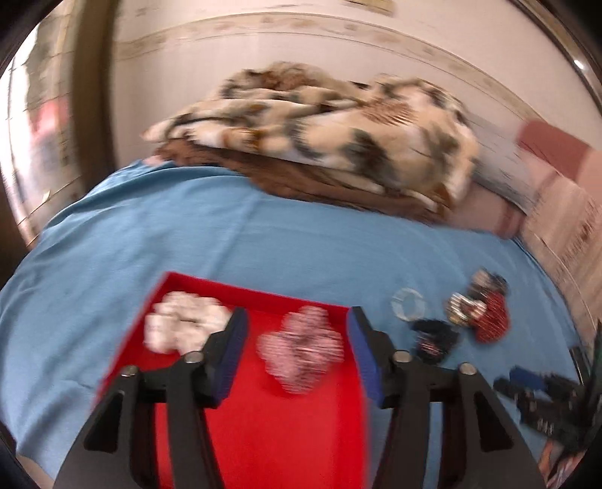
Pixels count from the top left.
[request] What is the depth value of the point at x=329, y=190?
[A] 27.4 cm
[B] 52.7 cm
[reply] [B]
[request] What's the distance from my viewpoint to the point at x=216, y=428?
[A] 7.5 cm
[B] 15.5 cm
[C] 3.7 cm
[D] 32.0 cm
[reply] [B]
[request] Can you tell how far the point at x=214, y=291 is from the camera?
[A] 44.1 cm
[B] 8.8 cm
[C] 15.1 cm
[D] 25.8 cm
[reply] [D]
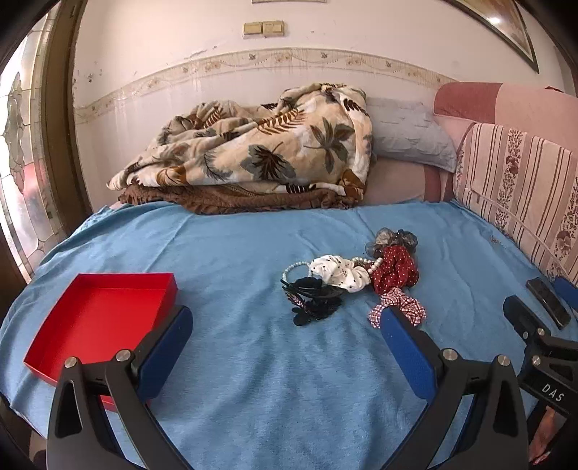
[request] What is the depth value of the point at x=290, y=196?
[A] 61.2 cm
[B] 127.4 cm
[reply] [A]
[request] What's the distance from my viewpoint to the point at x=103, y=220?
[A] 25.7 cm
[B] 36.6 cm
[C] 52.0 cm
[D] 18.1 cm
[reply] [C]
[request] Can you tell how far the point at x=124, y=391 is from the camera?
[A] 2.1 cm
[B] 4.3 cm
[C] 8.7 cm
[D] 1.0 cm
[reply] [B]
